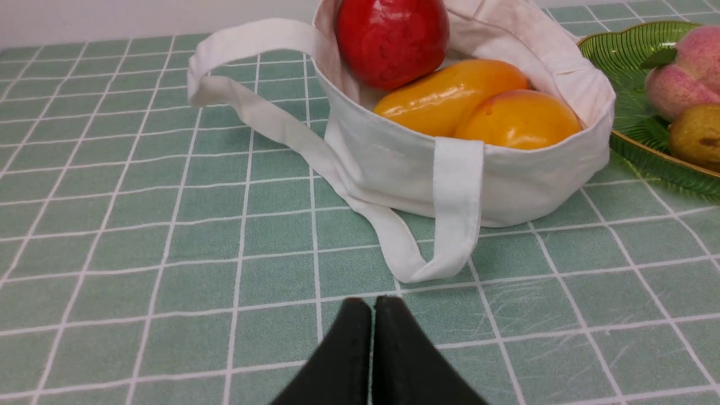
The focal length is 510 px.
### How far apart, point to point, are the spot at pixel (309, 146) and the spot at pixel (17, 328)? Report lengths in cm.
21 cm

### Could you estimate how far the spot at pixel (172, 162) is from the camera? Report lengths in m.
0.39 m

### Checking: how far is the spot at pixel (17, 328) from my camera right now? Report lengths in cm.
28 cm

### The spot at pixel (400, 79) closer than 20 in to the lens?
yes

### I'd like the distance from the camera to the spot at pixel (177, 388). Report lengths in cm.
25 cm

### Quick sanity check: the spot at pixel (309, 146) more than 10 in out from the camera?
yes

